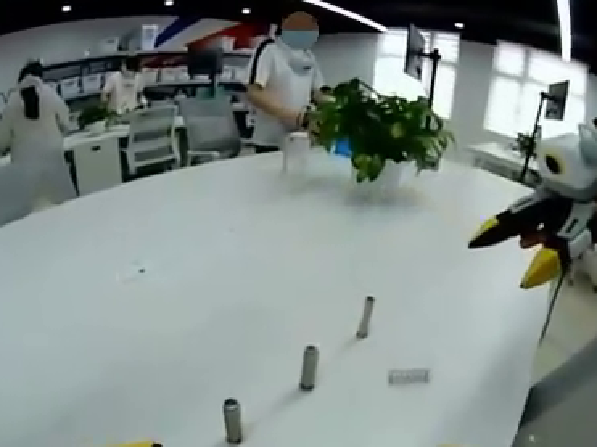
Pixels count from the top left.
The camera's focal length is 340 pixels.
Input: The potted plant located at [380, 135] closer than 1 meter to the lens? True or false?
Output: True.
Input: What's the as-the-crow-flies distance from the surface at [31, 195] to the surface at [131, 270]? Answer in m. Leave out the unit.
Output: 0.856
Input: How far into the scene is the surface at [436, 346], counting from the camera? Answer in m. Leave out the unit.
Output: 0.397
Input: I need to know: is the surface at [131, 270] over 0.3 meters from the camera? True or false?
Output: True.
